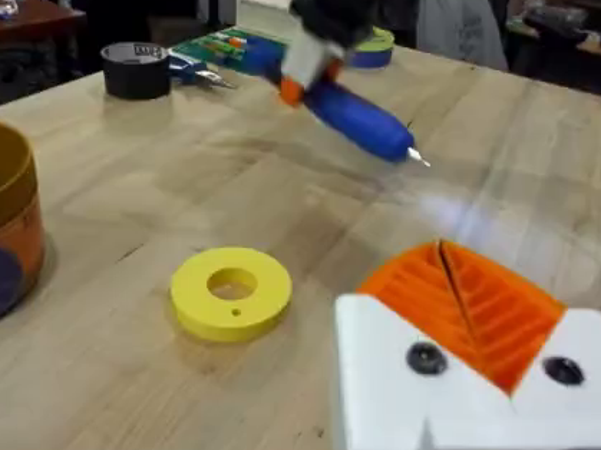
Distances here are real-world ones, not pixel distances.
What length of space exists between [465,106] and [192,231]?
0.482m

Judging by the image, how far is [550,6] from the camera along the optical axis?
1.701 meters

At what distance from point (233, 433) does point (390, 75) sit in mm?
682

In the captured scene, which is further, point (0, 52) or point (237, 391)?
point (0, 52)

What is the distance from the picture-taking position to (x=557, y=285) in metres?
0.443

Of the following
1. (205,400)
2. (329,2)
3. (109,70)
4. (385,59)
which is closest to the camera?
(205,400)

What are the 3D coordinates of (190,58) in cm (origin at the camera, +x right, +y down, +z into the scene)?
(-16.2, -24.6, 77.6)

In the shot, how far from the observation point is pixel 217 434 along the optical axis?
30.6 centimetres

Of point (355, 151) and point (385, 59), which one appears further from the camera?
point (385, 59)

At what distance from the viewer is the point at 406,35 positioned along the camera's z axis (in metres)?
1.688

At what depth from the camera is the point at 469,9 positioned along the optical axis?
1.511 metres

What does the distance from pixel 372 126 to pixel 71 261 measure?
0.286 meters

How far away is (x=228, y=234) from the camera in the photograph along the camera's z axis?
1.527ft

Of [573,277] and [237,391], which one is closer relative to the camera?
[237,391]

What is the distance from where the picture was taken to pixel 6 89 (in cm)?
288.3

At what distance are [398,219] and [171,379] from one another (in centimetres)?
26.7

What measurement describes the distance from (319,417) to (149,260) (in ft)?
0.641

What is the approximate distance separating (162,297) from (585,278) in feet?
1.183

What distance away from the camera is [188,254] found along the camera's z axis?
0.439 m

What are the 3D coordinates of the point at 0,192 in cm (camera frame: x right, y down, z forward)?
(-17.9, -1.9, 31.7)

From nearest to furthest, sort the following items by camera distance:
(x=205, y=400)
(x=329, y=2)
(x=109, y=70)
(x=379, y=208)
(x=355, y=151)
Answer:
(x=205, y=400) → (x=329, y=2) → (x=379, y=208) → (x=355, y=151) → (x=109, y=70)

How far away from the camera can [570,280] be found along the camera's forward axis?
0.451 meters

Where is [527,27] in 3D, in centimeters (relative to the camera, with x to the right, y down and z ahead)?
(73.3, -63.8, 168.2)
